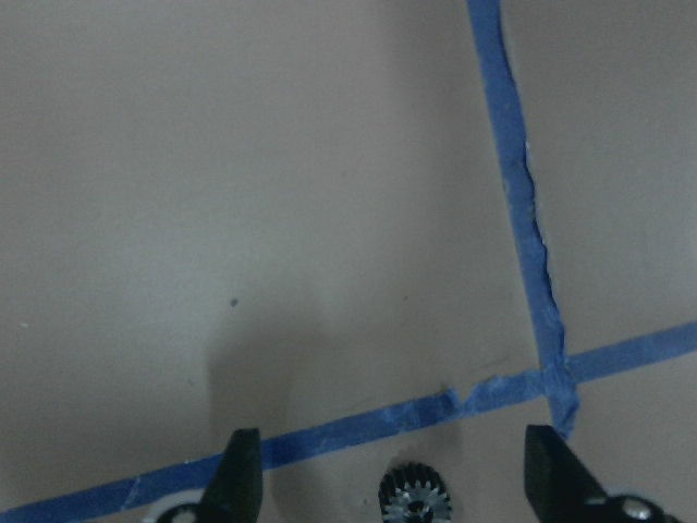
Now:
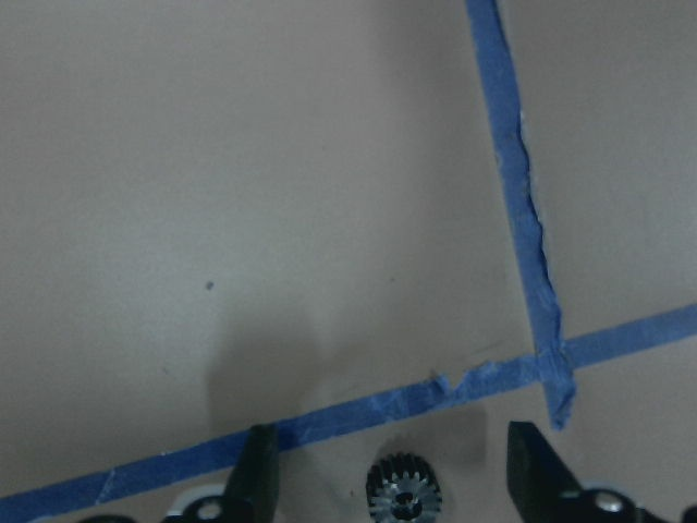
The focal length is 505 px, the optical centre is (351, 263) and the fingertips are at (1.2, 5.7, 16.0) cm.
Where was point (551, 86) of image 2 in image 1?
[555, 119]
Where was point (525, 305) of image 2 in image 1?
[531, 323]
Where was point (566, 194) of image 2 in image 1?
[569, 219]
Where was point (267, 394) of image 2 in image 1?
[285, 406]
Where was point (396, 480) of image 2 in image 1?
[408, 489]
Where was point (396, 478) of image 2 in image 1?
[409, 487]
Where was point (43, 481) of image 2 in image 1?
[69, 488]
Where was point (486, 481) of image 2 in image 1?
[494, 490]
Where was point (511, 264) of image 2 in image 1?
[517, 284]
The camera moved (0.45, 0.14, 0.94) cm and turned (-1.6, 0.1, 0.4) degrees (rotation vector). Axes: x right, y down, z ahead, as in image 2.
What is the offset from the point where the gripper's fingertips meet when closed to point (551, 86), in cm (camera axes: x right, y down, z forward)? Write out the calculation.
In image 1: (555, 119)
Lens distortion: small
Corrected for the turn = (555, 119) rotated by (1.6, -0.1, -0.4) degrees = (555, 102)
Parallax in y = 102 - 86 = 16 px
Pixels from centre = 102 - 263 = -161 px
Depth = (focal length * move down - pixels from centre * move ahead) / parallax = (505 * 0.14 - (-161) * 0.94) / 16 = (70.7 - (-151.34)) / 16 = 222.04 / 16 = 13.9 cm
Right of the camera = (x - centre x) * depth / focal length = (551 - 351) * 13.9 / 505 = 5.5 cm
Down from the camera = (y - centre y) * depth / focal length = (86 - 263) * 13.9 / 505 = -4.9 cm
Offset = (right, down, depth) - fingertips = (5.5, -4.9, 13.9) - (1.2, 5.7, 16.0) = (4.3, -10.6, -2.1) cm
Between the fingers? no
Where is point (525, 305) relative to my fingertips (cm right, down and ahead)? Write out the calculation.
In image 1: (531, 323)
Lens distortion: small
Corrected for the turn = (531, 323) rotated by (1.6, -0.1, -0.4) degrees = (530, 307)
Parallax in x = 530 - 525 = 5 px, too small to triangulate
Depth: about 15.1 cm
Right of the camera = (x - centre x) * depth / focal length = (525 - 351) * 15.1 / 505 = 5.2 cm
Down from the camera = (y - centre y) * depth / focal length = (305 - 263) * 15.1 / 505 = 1.3 cm
Offset = (right, down, depth) - fingertips = (5.2, 1.3, 15.1) - (1.2, 5.7, 16.0) = (4.0, -4.4, -0.9) cm
Between the fingers? no
